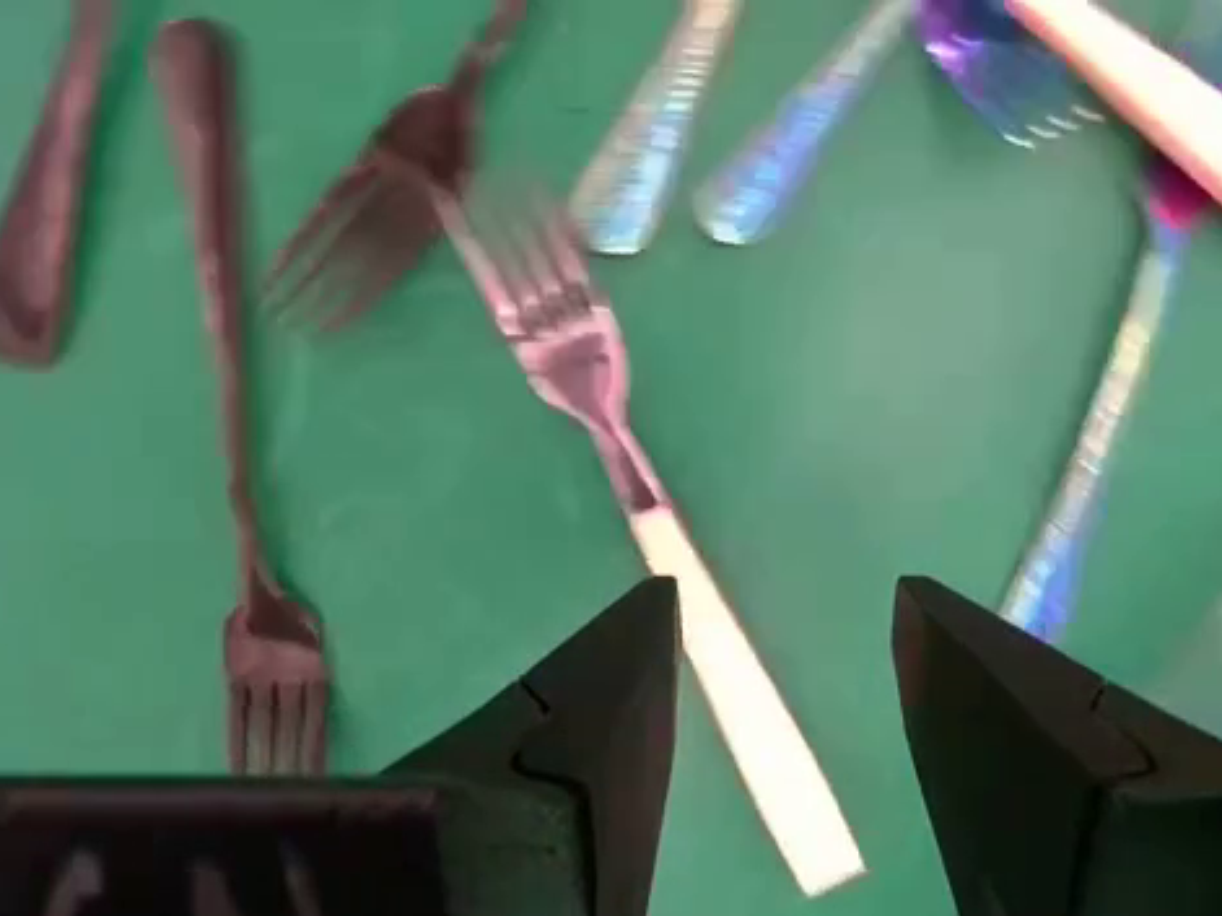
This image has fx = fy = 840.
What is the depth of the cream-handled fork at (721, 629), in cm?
22.6
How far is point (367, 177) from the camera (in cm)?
21.0
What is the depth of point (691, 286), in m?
0.220
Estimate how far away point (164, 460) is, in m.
0.214
